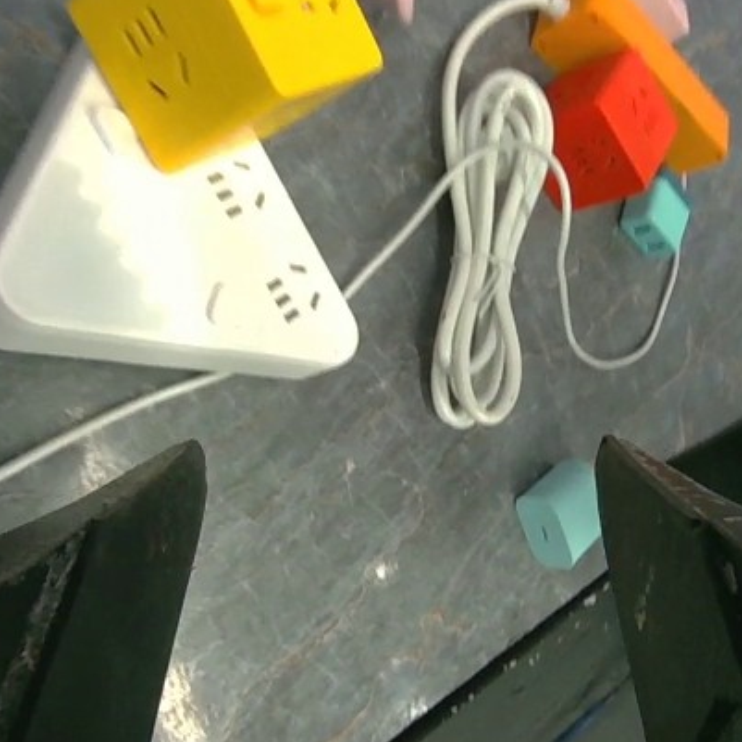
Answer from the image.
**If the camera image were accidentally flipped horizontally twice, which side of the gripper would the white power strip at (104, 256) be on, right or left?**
left

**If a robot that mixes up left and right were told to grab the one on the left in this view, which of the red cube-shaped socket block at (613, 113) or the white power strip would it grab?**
the red cube-shaped socket block

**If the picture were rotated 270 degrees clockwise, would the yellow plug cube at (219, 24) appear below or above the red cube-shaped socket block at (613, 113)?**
below

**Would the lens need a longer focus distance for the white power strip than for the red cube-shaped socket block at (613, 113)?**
no

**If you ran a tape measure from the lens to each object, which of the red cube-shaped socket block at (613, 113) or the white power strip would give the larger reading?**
the red cube-shaped socket block

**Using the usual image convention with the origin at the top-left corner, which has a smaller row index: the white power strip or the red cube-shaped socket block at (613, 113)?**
the red cube-shaped socket block

